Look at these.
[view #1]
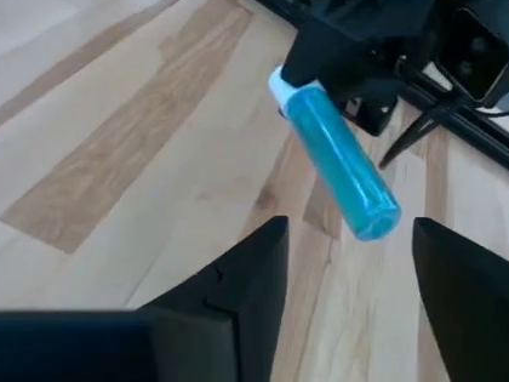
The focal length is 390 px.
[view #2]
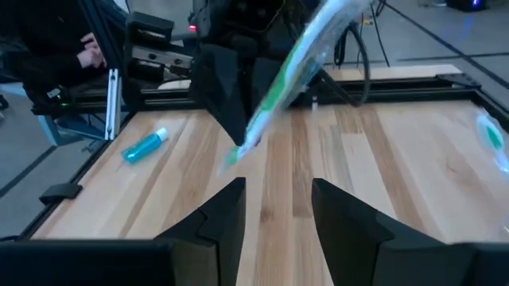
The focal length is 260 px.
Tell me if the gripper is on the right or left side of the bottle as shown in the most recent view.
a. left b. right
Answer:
b
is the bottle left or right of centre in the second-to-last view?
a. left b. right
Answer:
b
